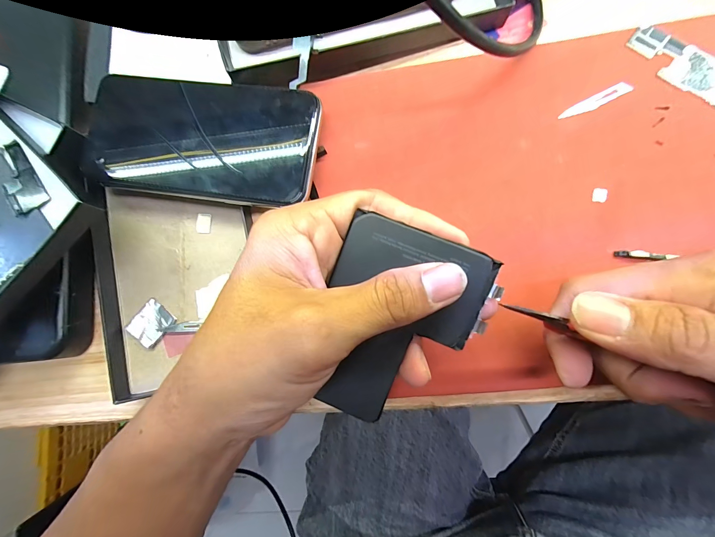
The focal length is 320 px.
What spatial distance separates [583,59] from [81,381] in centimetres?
36.1

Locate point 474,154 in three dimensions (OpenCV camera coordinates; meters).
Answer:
(0.069, -0.067, 0.185)

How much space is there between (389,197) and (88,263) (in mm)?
188

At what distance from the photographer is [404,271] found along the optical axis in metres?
0.124

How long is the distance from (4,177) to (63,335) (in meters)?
0.091

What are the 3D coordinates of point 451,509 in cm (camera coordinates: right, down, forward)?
(9.4, 23.9, 31.3)

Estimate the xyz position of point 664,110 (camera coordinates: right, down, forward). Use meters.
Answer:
(0.170, -0.087, 0.175)

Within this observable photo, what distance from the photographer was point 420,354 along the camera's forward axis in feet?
0.458

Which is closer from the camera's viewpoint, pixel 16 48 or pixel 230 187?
pixel 230 187

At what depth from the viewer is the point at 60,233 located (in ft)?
0.506

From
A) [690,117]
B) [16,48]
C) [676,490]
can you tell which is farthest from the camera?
[676,490]

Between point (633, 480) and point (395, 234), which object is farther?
point (633, 480)

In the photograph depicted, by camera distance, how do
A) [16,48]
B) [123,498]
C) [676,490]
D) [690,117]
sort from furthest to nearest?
[676,490]
[16,48]
[690,117]
[123,498]

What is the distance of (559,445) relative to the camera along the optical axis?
0.379m

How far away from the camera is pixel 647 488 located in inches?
12.57

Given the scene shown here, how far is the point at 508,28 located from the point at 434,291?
18.6 cm

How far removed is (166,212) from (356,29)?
0.534ft

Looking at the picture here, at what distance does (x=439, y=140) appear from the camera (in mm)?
188

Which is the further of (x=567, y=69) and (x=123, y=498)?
(x=567, y=69)

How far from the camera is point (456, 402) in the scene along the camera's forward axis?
0.180 m

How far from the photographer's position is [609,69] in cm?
18.1

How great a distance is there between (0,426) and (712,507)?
589 millimetres

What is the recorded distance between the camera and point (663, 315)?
0.350 ft
